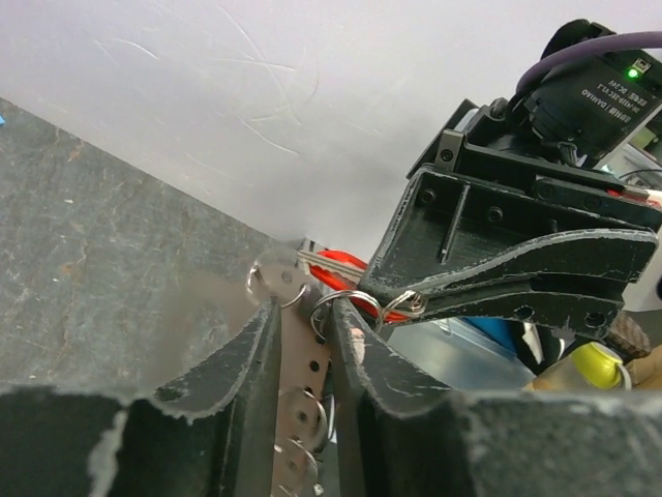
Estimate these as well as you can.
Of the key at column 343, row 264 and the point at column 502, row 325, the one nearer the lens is the key at column 343, row 264.
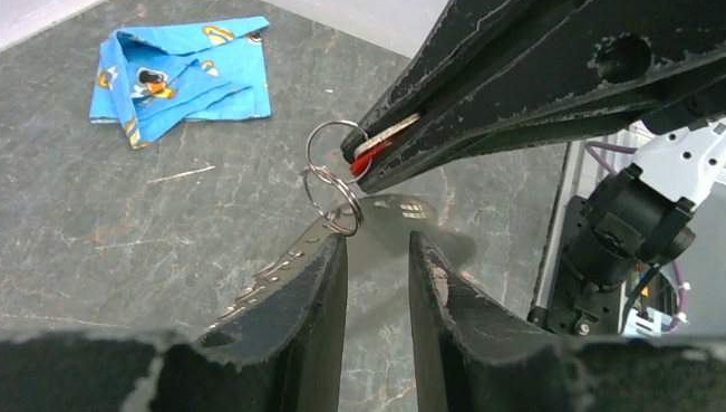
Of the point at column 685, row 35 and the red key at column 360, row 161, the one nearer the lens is the point at column 685, row 35.
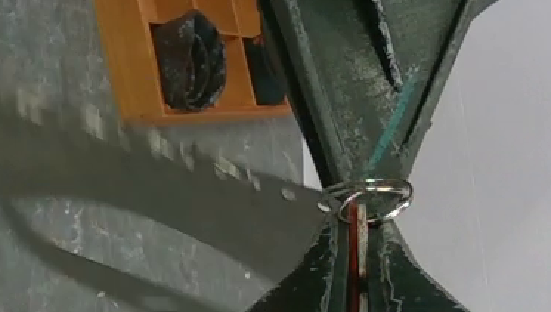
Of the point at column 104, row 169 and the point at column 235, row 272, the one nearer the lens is the point at column 104, row 169.
